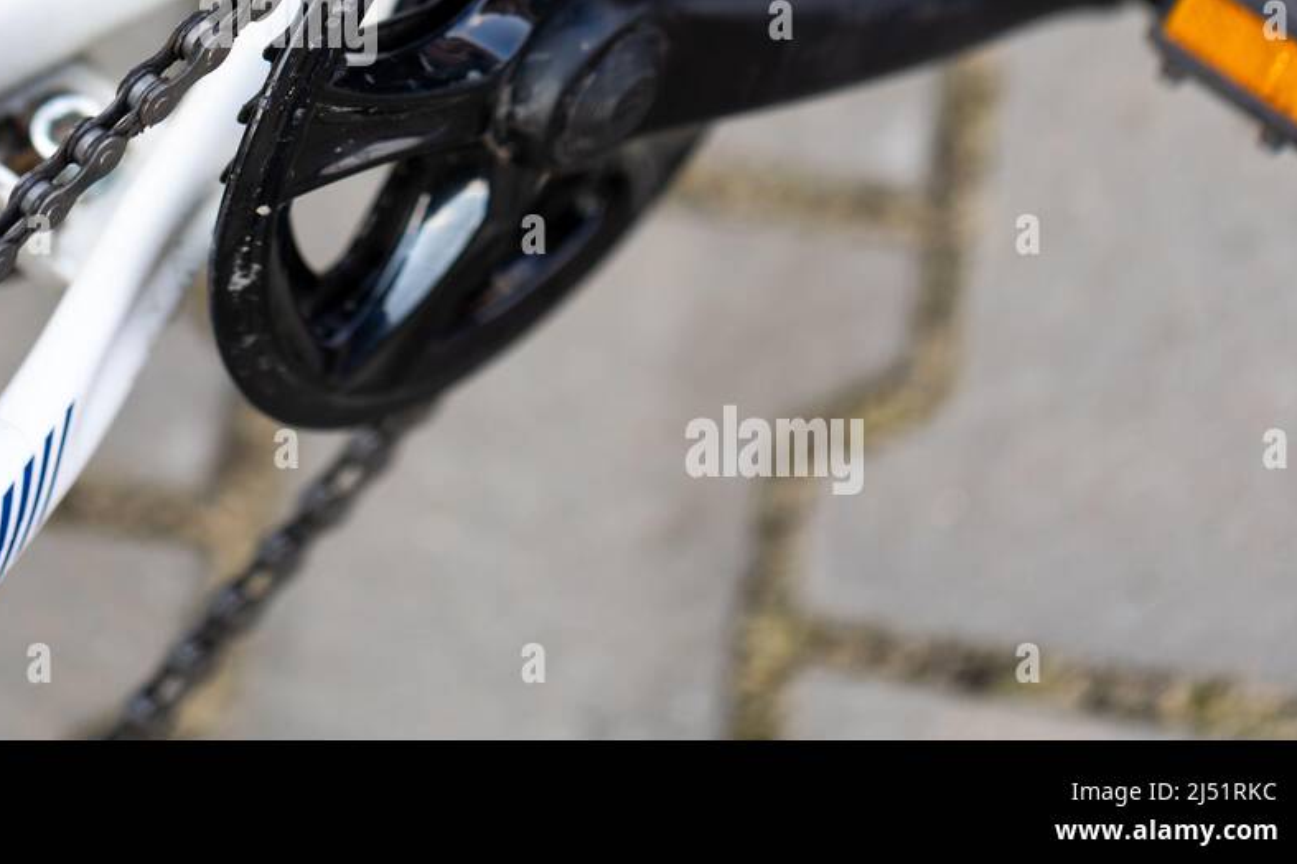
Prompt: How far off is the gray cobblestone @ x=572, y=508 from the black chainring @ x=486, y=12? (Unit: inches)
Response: 8.7 in

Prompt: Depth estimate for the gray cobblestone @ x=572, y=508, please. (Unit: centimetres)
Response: 80.2 cm

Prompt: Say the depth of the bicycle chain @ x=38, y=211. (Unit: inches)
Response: 22.2 in

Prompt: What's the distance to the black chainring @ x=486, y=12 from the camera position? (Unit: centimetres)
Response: 61.2 cm

